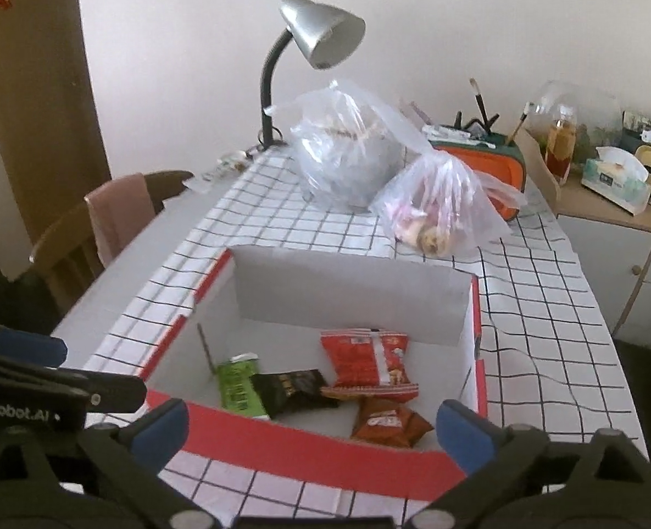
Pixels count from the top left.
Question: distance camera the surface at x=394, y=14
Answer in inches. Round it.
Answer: 34 in.

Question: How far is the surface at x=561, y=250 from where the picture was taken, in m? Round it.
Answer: 0.63 m.

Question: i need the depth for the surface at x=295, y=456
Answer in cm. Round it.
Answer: 29 cm.

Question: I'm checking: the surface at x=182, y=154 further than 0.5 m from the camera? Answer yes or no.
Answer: Yes.

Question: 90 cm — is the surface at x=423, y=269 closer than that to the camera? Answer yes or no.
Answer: Yes.

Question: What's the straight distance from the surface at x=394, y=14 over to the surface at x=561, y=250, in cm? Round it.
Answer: 67 cm.

